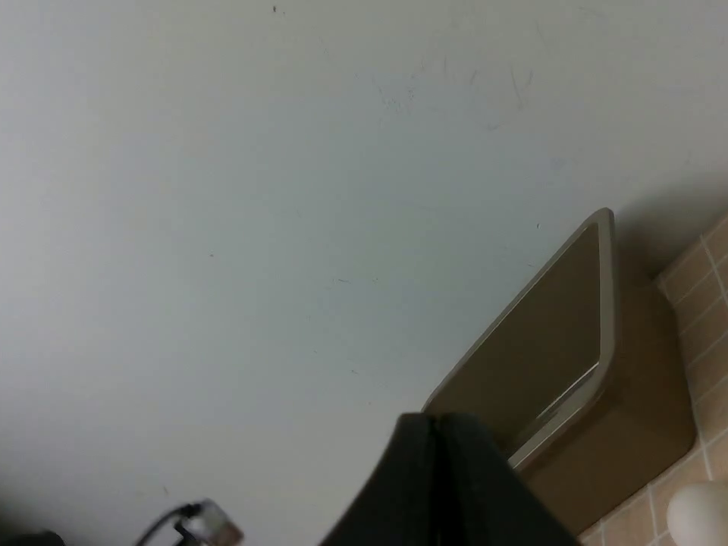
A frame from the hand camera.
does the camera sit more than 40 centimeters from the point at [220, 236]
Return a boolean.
true
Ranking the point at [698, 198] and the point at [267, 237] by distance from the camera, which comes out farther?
point at [267, 237]
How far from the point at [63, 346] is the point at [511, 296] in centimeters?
54.5
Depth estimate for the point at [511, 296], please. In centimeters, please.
65.6
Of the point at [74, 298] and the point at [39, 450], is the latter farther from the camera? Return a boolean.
true
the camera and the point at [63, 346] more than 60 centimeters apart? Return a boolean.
true
